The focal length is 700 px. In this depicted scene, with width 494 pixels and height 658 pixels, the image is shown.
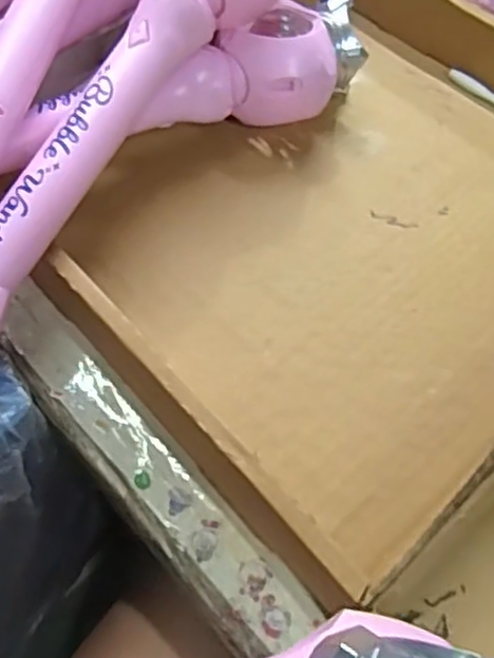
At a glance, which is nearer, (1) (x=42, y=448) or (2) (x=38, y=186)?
(2) (x=38, y=186)

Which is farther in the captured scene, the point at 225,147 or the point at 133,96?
the point at 225,147

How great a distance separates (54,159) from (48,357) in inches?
5.14

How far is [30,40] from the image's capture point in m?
0.40

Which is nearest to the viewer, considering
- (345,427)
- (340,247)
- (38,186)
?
(38,186)

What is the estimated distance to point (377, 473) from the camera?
0.41m

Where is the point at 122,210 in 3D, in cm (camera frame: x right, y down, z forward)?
(-8.8, -8.4, 48.4)

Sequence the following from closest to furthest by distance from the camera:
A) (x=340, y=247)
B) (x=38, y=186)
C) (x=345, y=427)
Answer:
(x=38, y=186)
(x=345, y=427)
(x=340, y=247)

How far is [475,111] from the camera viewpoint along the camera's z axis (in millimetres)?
539

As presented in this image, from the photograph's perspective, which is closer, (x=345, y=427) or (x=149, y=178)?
(x=345, y=427)

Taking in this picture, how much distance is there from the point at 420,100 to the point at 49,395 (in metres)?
0.36

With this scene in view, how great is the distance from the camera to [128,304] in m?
0.45

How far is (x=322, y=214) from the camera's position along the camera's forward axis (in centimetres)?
49.5

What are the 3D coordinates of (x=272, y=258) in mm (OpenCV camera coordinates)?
(17, -49, 478)

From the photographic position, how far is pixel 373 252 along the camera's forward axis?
0.48 metres

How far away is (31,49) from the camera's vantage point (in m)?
0.40

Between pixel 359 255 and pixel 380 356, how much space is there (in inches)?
2.97

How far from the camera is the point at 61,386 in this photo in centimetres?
43.6

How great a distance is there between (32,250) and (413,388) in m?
0.24

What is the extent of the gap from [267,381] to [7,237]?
177 mm

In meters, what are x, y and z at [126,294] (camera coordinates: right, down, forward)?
(-0.079, -0.023, 0.450)

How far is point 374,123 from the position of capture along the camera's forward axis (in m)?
0.53

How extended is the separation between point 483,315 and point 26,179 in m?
0.30
